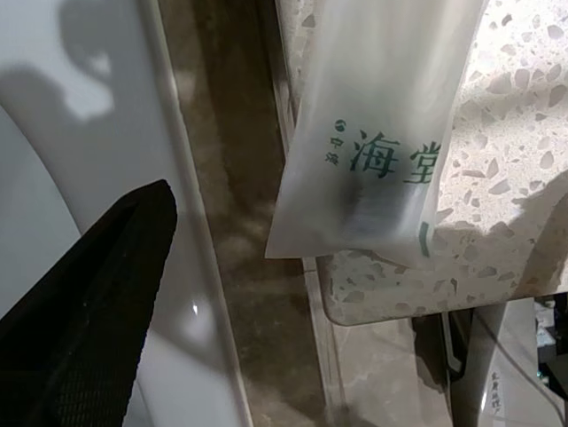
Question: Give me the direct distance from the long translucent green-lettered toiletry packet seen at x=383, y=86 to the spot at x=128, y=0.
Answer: 28.7 centimeters

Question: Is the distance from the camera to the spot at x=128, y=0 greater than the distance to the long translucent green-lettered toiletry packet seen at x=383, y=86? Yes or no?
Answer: yes

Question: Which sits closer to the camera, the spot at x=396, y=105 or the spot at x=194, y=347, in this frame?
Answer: the spot at x=396, y=105

